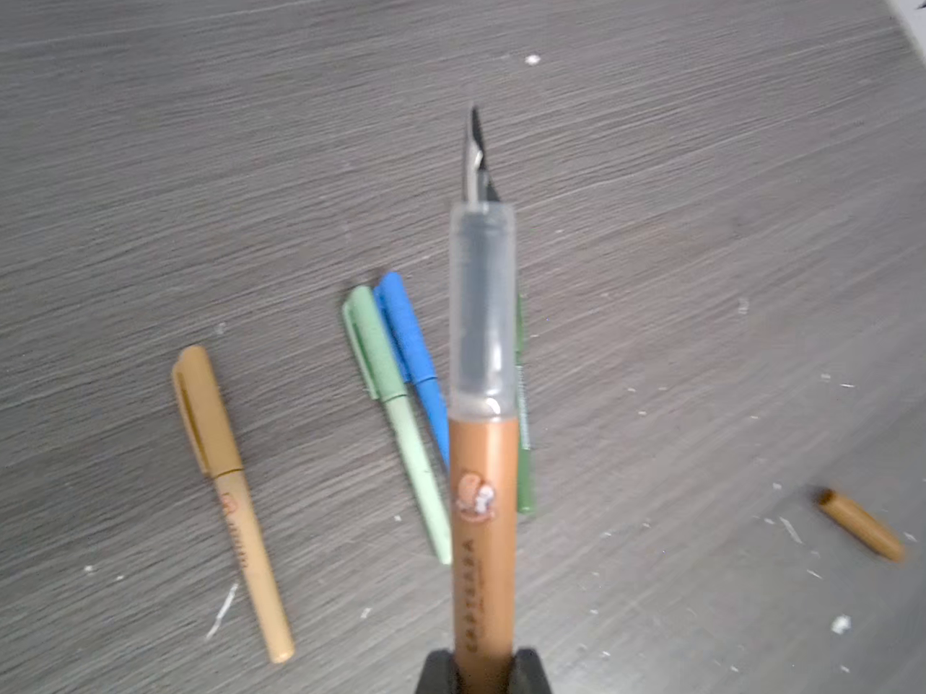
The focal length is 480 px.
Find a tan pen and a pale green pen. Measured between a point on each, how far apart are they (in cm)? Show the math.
Tan pen: at (193, 378), depth ≈ 22.1 cm
Pale green pen: at (361, 314), depth ≈ 24.6 cm
Difference across the image ≈ 7.8 cm
Depth difference = 24.6 − 22.1 = 2.5 cm
Total distance = √(difference across the image² + depth difference²) = √(7.8² + 2.5²) = 8.2 cm
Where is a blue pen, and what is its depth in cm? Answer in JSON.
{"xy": [405, 332], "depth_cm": 25.0}
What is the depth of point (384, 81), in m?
0.297
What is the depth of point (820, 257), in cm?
35.1
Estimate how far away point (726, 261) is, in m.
0.328
